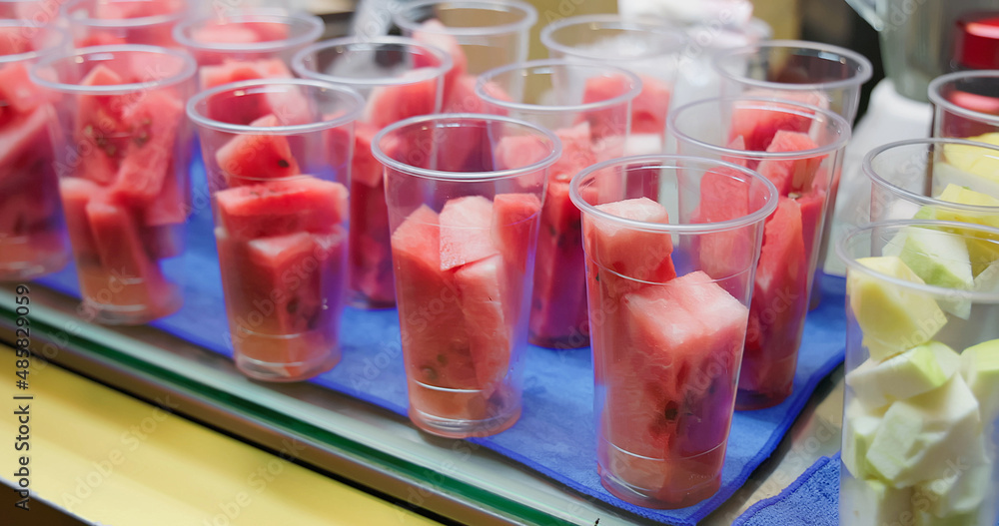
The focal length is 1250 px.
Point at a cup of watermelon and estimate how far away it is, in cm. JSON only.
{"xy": [668, 316], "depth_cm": 52.1}
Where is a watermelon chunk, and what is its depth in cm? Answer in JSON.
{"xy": [775, 309], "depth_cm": 60.5}
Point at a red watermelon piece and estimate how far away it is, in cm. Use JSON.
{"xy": [466, 232], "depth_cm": 57.2}
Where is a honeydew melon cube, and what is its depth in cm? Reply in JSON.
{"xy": [903, 374], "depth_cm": 47.4}
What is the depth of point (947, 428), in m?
0.47
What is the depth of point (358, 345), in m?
0.69
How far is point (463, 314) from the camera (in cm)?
57.9
